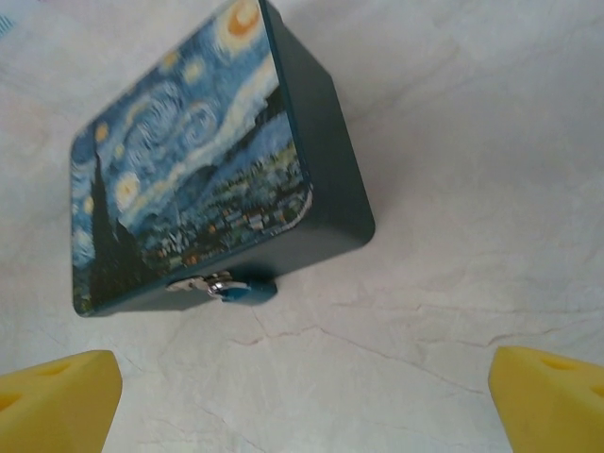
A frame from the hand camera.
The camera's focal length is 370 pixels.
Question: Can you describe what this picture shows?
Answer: A dark box with a Starry Night picture on its lid and a metal clasp on its front sits on a pale, marble-look surface, with two yellow gripper fingers at the bottom corners.

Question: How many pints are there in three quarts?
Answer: Six pints

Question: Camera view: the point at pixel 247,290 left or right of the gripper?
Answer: Left

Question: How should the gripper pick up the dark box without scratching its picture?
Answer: Grip it gently by its sides.

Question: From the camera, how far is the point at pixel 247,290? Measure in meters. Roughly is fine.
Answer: 0.21 meters

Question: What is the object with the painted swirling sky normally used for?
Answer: It is a box, normally used for storing small items.

